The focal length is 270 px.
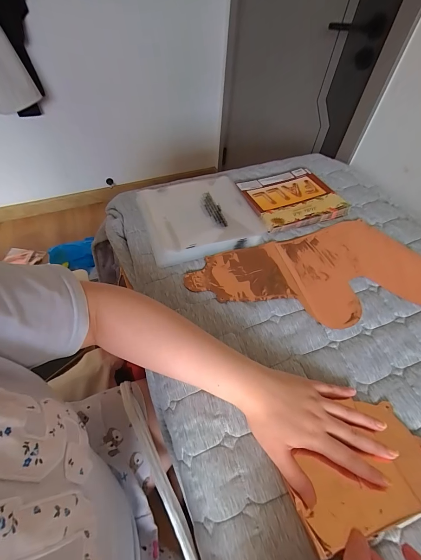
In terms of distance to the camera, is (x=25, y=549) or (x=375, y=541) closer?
(x=25, y=549)

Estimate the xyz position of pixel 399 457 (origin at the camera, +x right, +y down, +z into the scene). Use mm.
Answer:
(215, 203, 314)

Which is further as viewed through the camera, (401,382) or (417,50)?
(417,50)

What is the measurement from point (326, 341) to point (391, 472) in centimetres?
16.4

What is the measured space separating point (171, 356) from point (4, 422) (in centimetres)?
16.9

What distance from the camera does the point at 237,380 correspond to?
1.055 ft

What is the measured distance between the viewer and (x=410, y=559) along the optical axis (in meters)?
0.25

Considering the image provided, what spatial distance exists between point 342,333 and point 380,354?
58 mm

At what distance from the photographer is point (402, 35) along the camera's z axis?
2.306 ft

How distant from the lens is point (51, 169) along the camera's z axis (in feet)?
5.22

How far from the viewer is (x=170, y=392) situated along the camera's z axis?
1.218 ft

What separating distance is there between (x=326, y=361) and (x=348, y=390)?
0.152 ft

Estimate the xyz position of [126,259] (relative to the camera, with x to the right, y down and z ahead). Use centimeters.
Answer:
(-16.0, -3.8, 50.6)

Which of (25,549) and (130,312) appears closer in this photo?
(25,549)

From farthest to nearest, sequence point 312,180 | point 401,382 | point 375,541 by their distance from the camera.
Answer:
point 312,180
point 401,382
point 375,541

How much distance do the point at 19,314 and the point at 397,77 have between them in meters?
1.04

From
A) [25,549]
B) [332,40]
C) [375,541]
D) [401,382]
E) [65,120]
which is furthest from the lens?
[65,120]

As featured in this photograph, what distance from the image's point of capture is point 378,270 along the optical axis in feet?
1.66

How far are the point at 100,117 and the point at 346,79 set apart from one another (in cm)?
93.4

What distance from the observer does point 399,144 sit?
33.35 inches

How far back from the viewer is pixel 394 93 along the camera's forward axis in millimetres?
786

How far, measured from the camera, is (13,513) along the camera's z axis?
0.605 feet

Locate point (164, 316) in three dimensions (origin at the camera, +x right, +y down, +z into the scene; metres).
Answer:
(-0.062, 0.048, 0.356)
